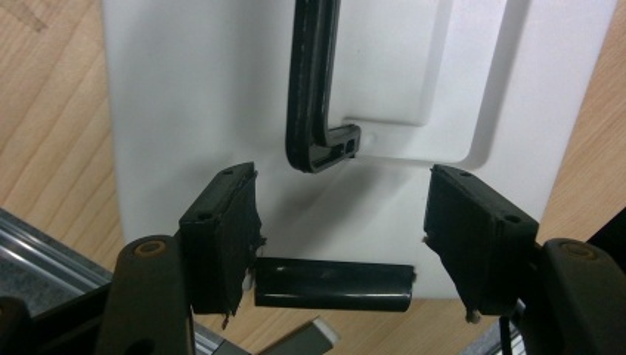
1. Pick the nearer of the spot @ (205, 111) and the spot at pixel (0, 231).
the spot @ (205, 111)
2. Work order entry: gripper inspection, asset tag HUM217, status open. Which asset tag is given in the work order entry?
The asset tag is HUM217.
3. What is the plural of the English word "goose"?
Geese
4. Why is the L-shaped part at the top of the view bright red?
The L-shaped part isn't red; it's black.
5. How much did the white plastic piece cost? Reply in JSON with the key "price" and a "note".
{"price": null, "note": "The photo doesn't show what the white piece cost."}
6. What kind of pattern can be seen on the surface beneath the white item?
It has a light brown wood grain pattern.
